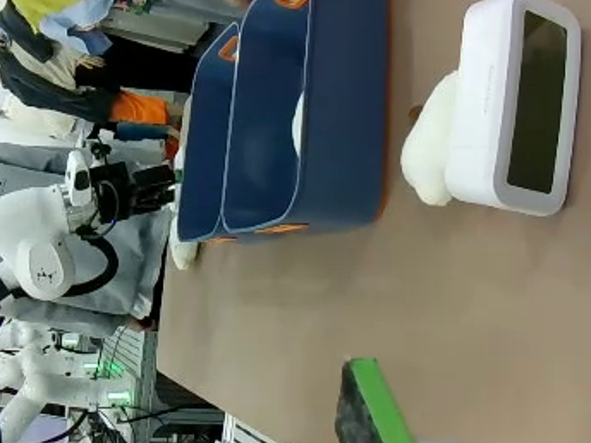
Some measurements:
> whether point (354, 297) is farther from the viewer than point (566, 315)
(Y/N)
Y
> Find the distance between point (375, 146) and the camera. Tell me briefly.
It's about 58.1 cm away.
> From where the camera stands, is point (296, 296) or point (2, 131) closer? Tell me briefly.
Point (296, 296), I think.
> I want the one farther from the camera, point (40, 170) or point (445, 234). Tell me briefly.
It's point (40, 170).
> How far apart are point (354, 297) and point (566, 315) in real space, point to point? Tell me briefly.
I get 26.4 cm.
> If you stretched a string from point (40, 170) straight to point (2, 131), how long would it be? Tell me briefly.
My estimate is 359.8 cm.
